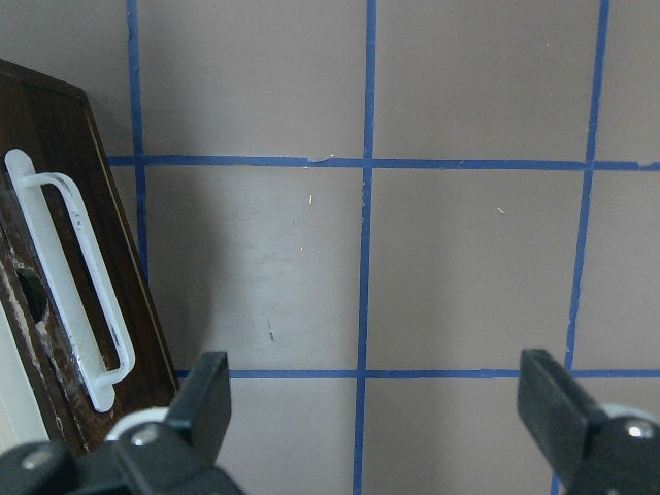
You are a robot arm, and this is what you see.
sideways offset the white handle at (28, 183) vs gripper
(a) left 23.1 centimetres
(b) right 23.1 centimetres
(a) left 23.1 centimetres
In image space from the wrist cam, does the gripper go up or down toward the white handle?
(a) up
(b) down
(a) up
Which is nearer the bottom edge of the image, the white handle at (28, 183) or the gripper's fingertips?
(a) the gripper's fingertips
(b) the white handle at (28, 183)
(a) the gripper's fingertips
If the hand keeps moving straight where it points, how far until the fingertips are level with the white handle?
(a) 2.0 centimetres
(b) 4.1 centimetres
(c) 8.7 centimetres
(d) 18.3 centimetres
(d) 18.3 centimetres
